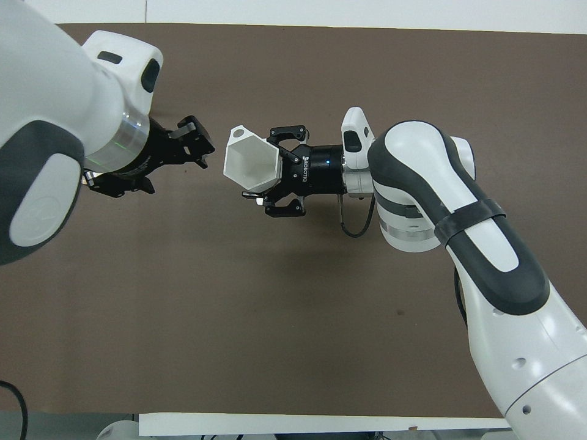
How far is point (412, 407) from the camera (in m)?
0.817
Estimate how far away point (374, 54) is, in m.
0.882
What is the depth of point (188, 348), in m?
0.832
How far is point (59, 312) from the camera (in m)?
0.817
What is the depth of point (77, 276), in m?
0.838
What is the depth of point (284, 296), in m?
0.841
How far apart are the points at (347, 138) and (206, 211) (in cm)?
39.9
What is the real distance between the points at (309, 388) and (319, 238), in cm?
29.6
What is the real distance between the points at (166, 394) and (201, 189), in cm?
41.2
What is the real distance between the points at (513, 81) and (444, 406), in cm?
68.2
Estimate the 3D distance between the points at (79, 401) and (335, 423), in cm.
50.0
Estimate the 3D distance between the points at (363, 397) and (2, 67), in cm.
77.1
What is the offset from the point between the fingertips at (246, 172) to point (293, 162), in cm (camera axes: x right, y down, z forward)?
7.9, -1.1, -3.2
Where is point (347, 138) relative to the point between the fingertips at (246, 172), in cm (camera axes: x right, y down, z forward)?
15.8, -3.4, -10.5
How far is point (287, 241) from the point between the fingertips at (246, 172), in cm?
21.2
